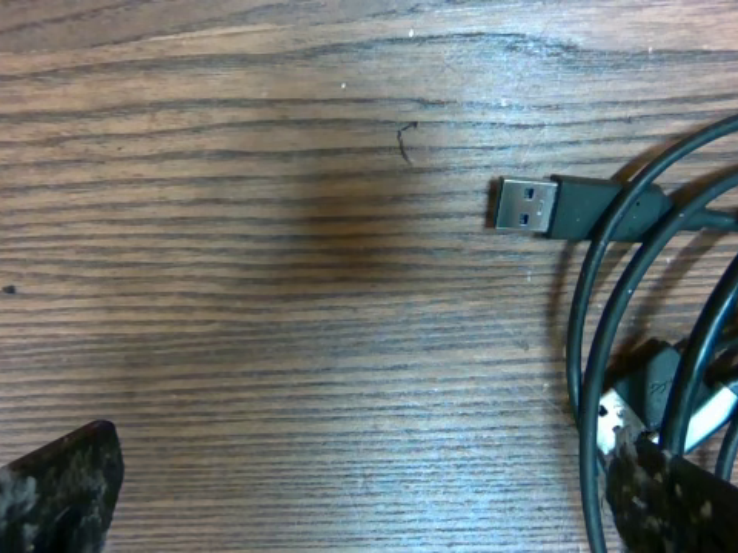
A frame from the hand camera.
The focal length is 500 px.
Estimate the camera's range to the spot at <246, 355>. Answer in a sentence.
Seen from the camera, the spot at <246, 355> lies at a depth of 13.3 cm.
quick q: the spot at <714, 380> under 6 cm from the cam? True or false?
False
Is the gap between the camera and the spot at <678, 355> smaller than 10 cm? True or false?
False
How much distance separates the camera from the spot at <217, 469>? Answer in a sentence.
The spot at <217, 469> lies at roughly 14.1 cm from the camera.
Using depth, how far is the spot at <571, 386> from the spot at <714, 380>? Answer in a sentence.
In the real scene, the spot at <571, 386> and the spot at <714, 380> are separated by 3.7 cm, point to point.
